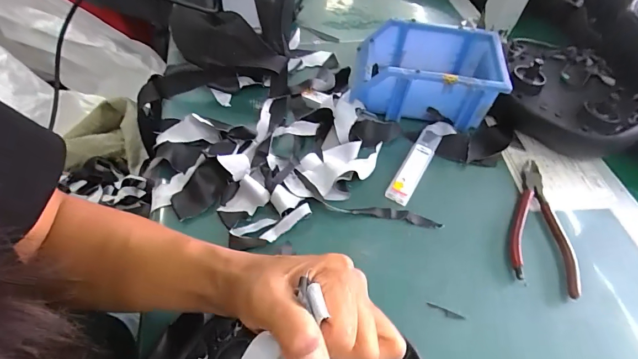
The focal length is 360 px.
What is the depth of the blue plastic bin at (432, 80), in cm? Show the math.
Edge pixels: (354, 65), (511, 86)
Real span across the view ≈ 20.7 cm
Span in pixels = √((511 - 354)² + (86 - 65)²) = 158 px
Distance from the camera = focal length · real span / span in pixels = 360 · 20.7 / 158 = 47.2 cm
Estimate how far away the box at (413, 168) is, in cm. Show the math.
Edge pixels: (434, 132), (393, 201)
Real span across the view ≈ 9.3 cm
Span in pixels = √((434 - 393)² + (201 - 132)²) = 80 px
Distance from the camera = focal length · real span / span in pixels = 360 · 9.3 / 80 = 41.9 cm
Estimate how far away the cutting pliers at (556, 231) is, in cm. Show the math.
Edge pixels: (522, 166), (579, 298)
Real span across the view ≈ 15.2 cm
Span in pixels = √((579 - 522)² + (298 - 166)²) = 144 px
Distance from the camera = focal length · real span / span in pixels = 360 · 15.2 / 144 = 38.0 cm
